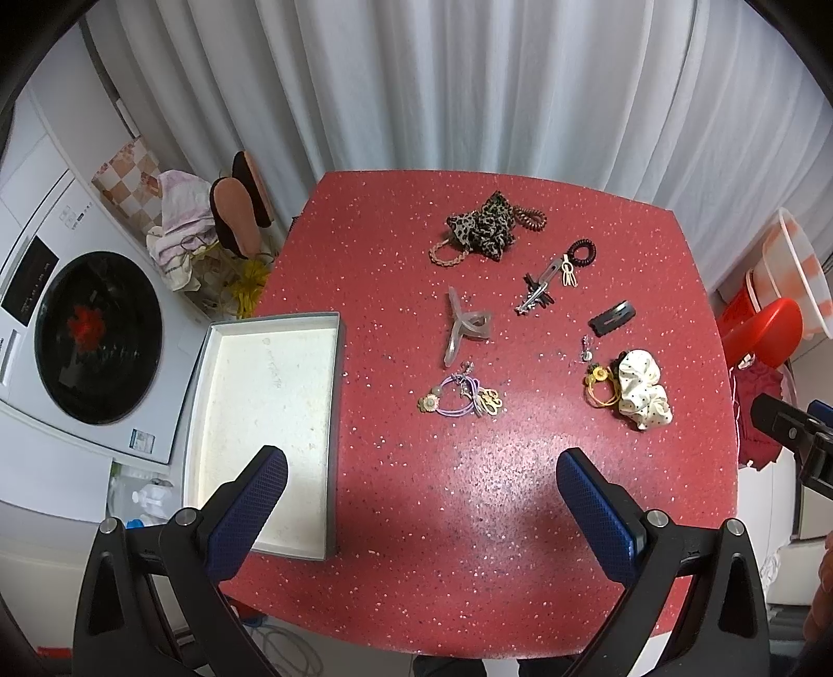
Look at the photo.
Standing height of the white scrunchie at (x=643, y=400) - 5.0 cm
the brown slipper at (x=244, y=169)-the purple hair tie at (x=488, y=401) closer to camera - the purple hair tie
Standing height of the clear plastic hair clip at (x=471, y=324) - 3.0 cm
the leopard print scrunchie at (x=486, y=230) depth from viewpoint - 42.1 cm
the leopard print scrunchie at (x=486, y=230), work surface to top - 4.4 cm
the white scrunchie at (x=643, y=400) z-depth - 29.8 cm
